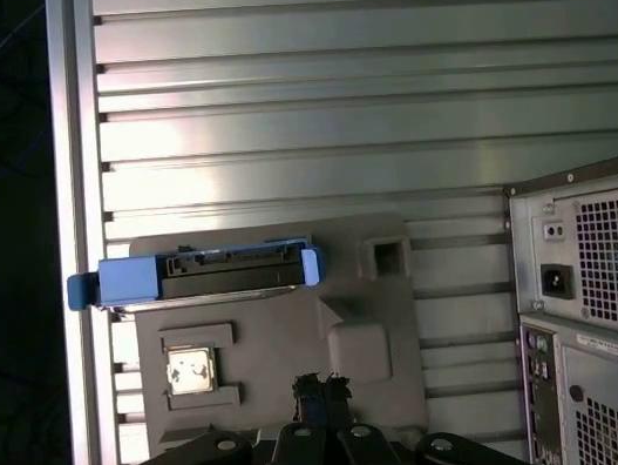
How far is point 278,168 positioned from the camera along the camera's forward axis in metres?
0.370

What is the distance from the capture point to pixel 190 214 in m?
0.364

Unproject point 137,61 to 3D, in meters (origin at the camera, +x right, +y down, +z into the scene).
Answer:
(-0.137, -0.137, 0.364)

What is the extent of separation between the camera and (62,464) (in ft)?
3.677

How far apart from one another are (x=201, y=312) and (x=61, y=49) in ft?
0.776

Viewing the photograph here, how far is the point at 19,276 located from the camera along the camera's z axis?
43.92 inches

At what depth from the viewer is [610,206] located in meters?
0.286

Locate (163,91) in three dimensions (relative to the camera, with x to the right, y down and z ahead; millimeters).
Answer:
(-117, -113, 365)

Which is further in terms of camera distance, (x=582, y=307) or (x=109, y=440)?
(x=109, y=440)

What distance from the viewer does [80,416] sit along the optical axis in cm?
35.1

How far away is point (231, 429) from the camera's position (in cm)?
35.3

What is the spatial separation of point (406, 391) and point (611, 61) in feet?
1.050

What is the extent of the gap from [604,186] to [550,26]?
6.99 inches

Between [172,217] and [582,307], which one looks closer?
[582,307]

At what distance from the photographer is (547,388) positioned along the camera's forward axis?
0.337 metres

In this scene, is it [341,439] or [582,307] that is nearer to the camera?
[341,439]

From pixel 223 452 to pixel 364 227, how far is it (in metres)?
0.277

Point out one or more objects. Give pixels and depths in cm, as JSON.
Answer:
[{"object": "grey holder", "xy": [369, 307], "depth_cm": 36.7}, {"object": "disk", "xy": [202, 275], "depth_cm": 21.1}]
